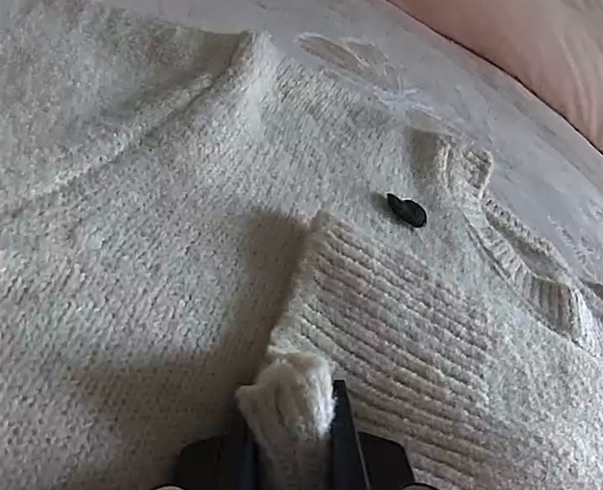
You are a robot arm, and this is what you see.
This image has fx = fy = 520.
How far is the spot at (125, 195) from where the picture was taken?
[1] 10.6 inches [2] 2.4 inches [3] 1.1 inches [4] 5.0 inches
4
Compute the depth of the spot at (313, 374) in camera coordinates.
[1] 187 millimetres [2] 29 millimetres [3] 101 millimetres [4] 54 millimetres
3
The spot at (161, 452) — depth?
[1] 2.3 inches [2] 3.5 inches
2
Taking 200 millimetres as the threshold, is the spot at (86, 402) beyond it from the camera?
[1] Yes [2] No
2
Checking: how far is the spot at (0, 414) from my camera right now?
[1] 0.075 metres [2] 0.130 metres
1
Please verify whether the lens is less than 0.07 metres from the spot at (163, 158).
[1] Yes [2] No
2
